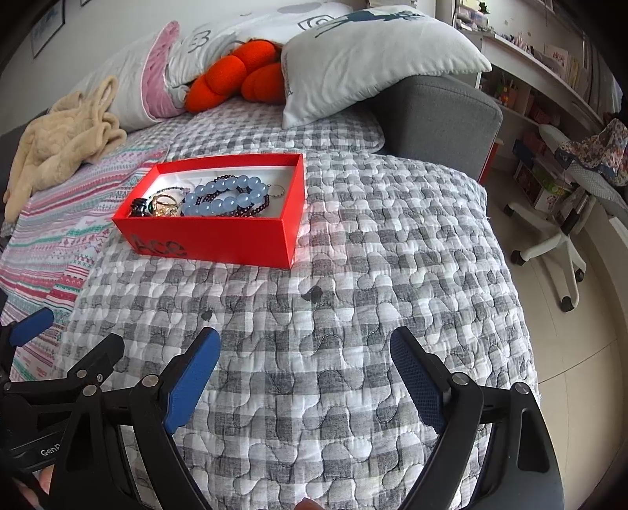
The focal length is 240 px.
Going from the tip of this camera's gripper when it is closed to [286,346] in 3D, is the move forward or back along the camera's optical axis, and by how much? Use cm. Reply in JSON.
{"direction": "forward", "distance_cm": 3.1}

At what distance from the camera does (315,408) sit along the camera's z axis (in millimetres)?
133

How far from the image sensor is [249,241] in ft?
0.59

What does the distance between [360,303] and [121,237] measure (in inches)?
11.32

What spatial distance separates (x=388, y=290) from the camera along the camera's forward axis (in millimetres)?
183

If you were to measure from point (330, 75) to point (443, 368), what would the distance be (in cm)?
42.5

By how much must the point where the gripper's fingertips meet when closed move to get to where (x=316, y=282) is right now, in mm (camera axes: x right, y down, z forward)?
(7, -22, 63)

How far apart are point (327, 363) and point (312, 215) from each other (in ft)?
0.48

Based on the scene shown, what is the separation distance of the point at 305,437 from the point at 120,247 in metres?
0.28

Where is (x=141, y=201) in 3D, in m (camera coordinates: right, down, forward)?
(-0.161, -0.062, 0.189)

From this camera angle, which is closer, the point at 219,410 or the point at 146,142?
the point at 219,410

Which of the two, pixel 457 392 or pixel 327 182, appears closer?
pixel 457 392

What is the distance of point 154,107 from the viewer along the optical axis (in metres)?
0.57

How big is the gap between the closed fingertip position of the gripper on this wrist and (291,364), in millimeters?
40

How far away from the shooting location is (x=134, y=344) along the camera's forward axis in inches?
6.18

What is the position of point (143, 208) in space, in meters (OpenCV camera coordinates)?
(-0.157, -0.054, 0.188)

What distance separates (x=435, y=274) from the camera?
19.2cm

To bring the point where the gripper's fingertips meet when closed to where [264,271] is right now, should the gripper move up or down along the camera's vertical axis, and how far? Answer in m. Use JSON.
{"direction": "up", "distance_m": 0.031}

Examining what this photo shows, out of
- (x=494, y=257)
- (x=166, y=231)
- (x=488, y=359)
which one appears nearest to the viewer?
(x=488, y=359)

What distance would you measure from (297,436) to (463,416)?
107 millimetres

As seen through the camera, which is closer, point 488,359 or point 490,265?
point 488,359

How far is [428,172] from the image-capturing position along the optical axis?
284 mm

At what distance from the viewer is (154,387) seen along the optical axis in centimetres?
6.2

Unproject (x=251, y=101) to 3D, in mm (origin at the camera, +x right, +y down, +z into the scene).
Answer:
(-161, -476, 569)

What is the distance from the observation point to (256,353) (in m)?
0.16

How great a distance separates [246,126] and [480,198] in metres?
0.47

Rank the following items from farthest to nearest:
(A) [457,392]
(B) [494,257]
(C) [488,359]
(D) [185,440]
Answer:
(B) [494,257], (C) [488,359], (D) [185,440], (A) [457,392]
